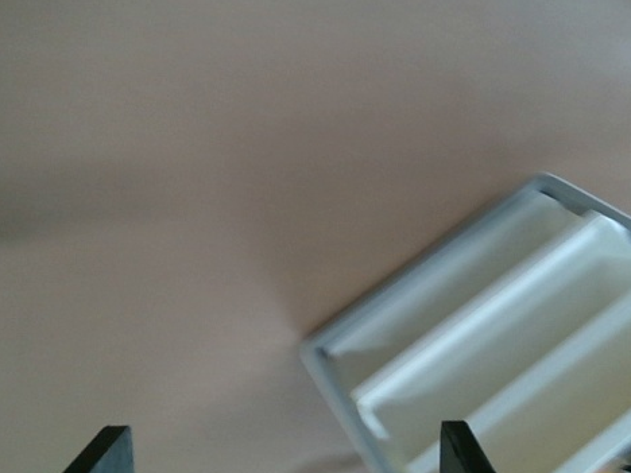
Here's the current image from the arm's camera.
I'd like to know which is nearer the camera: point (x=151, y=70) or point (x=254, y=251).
point (x=151, y=70)
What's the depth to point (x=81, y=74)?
11.3 inches
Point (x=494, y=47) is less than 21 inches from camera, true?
yes
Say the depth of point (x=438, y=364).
16.1 inches
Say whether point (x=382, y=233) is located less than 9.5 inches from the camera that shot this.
no
